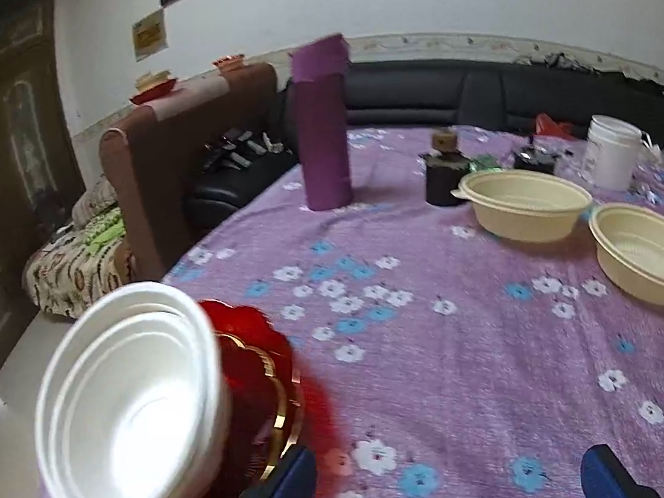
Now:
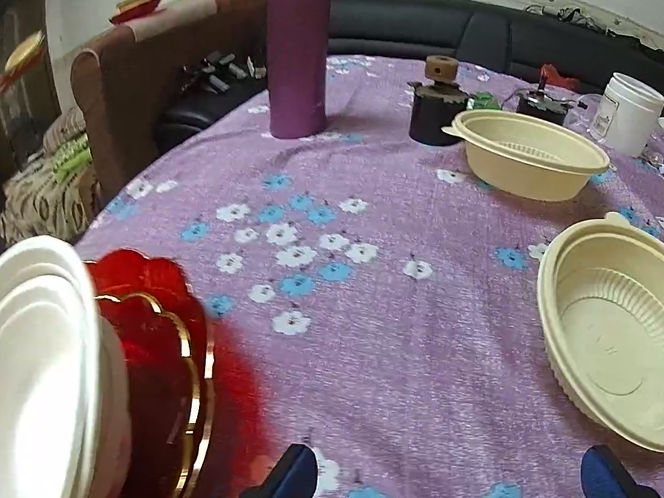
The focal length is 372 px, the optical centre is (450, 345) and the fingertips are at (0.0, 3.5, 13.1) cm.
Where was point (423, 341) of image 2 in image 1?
[453, 359]
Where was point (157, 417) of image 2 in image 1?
[242, 425]
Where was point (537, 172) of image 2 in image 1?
[534, 219]
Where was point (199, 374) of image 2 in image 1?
[285, 389]
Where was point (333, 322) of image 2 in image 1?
[382, 350]
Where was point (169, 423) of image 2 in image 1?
[255, 428]
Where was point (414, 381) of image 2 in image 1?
[449, 388]
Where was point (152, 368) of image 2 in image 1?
[238, 388]
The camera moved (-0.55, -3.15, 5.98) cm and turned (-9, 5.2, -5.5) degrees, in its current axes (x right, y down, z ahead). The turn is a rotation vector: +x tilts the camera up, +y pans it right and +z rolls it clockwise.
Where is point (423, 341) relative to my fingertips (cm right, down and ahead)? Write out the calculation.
In image 1: (453, 359)
Lens distortion: small
With the camera's turn undone = (453, 359) rotated by (9, -5.2, 5.5) degrees = (421, 299)
Shift in y = 299 - 341 = -42 px
Pixels from centre = 299 - 345 = -46 px
Depth = (focal length * move down - pixels from centre * move ahead) / shift = (372 * (-3.15) - (-46) * 5.98) / (-42) = (-1171.8 - (-275.08)) / (-42) = -896.72 / (-42) = 21.4 cm
Right of the camera = (x - centre x) * depth / focal length = (423 - 450) * 21.4 / 372 = -1.6 cm
Down from the camera = (y - centre y) * depth / focal length = (341 - 345) * 21.4 / 372 = -0.2 cm
From the fingertips = (right, down, depth) - fingertips = (-1.6, -0.2, 21.4) - (0.0, 3.5, 13.1) = (-1.6, -3.7, 8.3) cm
Between the fingers? no
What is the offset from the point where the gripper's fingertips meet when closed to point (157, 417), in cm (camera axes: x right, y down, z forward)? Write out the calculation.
In image 1: (242, 425)
Lens distortion: too large to triangulate
Depth by eye: about 14.9 cm
Right of the camera: about -15.6 cm
Down from the camera: about 3.8 cm
From the fingertips = (right, down, depth) - fingertips = (-15.6, 3.8, 14.9) - (0.0, 3.5, 13.1) = (-15.6, 0.3, 1.8) cm
Between the fingers? no
